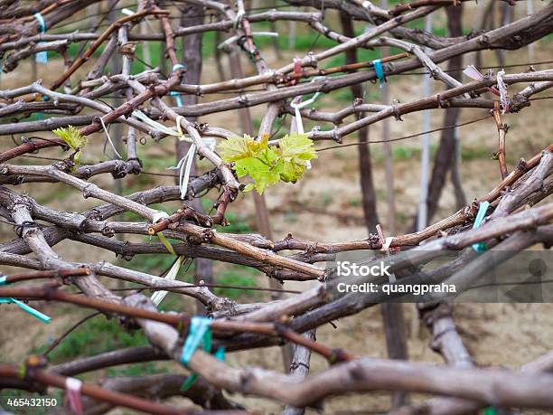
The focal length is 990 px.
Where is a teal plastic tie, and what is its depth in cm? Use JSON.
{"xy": [193, 343], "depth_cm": 79.6}
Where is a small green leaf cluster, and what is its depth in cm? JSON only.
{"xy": [268, 158], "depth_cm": 103.0}
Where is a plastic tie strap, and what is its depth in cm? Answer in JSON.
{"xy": [171, 250], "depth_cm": 101.3}
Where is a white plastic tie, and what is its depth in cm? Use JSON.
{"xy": [237, 38], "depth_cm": 149.3}
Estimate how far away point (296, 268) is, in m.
0.974
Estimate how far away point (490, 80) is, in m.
1.192
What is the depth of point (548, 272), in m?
0.917
